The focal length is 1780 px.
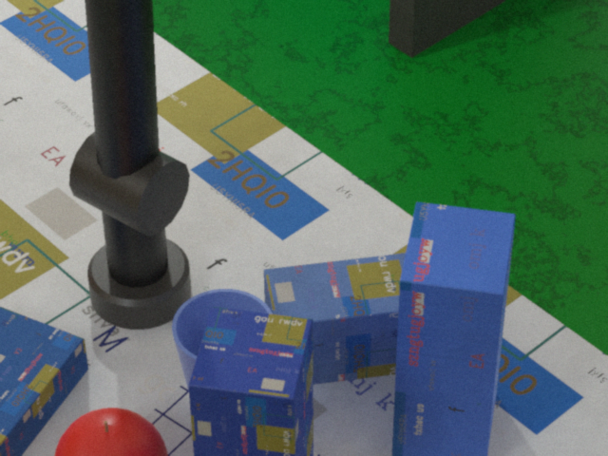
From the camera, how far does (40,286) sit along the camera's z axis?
1.48 meters

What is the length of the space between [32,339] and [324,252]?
267 mm

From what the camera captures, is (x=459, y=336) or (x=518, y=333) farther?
(x=518, y=333)

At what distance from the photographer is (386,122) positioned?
2.62 metres

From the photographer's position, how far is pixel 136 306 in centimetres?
142.2

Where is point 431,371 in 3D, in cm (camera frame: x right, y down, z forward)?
(9.1, 10.3, 127.0)

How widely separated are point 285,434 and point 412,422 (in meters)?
0.18

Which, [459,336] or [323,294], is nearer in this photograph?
[459,336]

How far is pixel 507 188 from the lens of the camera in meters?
2.52

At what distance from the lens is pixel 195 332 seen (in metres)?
1.36

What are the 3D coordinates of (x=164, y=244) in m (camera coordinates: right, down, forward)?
(-0.111, 0.013, 1.426)

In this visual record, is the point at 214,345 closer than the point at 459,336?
Yes

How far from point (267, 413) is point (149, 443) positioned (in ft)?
0.53

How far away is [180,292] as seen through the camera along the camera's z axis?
4.720 feet

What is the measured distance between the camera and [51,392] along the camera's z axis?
1.37 meters

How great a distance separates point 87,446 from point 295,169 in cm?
40.7

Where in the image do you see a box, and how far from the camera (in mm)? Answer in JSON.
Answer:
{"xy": [450, 330], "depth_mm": 1236}

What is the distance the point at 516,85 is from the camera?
105.68 inches
